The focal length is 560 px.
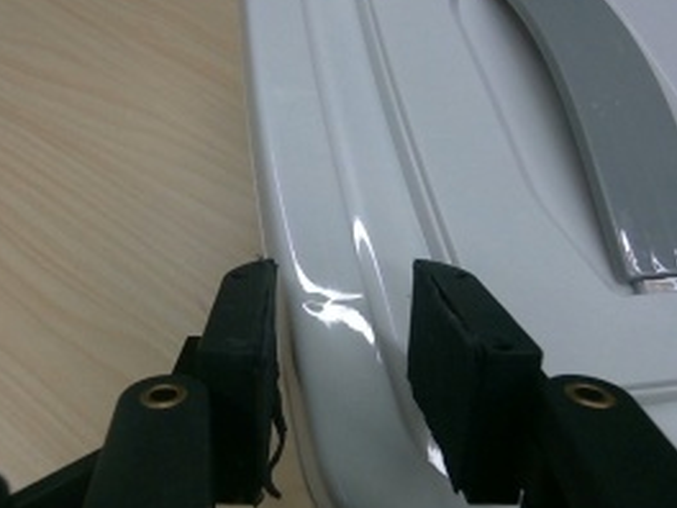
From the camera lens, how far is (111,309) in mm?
242

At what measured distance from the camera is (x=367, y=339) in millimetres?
107

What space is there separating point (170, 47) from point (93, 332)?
0.193 metres

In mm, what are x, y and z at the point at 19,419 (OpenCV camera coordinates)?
(-128, 66, 211)

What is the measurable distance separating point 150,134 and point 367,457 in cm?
25.3

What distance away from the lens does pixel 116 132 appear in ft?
0.976

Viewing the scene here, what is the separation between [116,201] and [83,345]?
3.07 inches

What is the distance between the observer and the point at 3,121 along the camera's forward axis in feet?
0.950

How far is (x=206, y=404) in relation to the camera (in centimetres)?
6.7

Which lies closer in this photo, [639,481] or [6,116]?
[639,481]

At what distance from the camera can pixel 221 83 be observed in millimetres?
330

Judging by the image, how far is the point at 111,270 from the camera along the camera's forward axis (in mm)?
253

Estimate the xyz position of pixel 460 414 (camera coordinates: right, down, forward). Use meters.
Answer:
(0.017, 0.023, 0.079)

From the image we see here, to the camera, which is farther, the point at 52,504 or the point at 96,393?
the point at 96,393

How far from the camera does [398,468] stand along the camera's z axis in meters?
0.094

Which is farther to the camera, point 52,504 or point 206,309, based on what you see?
point 206,309

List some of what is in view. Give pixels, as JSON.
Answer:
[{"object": "grey handle", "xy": [603, 129]}]

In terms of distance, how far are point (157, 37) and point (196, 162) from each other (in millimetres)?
106
